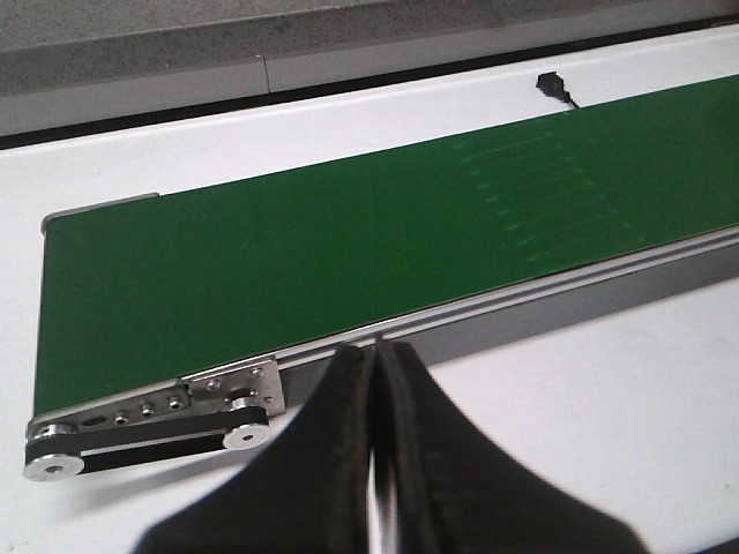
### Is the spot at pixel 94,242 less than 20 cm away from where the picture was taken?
no

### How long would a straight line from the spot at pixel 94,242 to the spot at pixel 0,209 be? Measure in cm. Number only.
18.1

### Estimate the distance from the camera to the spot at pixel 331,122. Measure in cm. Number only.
57.1

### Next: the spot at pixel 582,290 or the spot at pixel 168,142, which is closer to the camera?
spot at pixel 582,290

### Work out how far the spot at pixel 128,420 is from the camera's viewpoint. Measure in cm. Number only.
31.1

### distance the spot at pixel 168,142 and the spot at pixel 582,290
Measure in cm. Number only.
40.0

